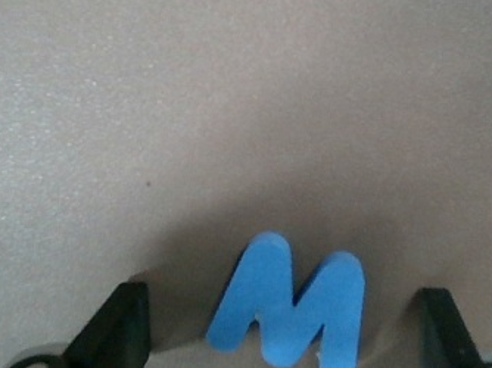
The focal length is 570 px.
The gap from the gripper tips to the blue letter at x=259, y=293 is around 1.2 in.
